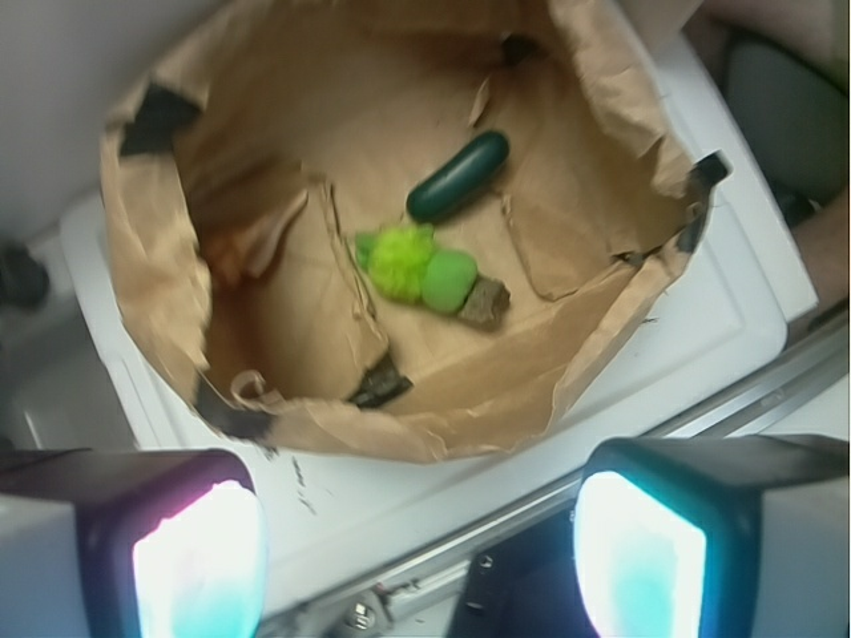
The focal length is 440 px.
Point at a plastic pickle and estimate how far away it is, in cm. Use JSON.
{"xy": [459, 177], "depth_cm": 25.3}
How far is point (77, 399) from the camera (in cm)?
29.2
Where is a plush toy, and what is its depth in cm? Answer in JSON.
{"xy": [426, 278], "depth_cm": 24.3}
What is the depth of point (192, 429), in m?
0.27
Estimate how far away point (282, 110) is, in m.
0.26
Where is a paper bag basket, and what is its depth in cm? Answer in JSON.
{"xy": [400, 425], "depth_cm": 14.6}
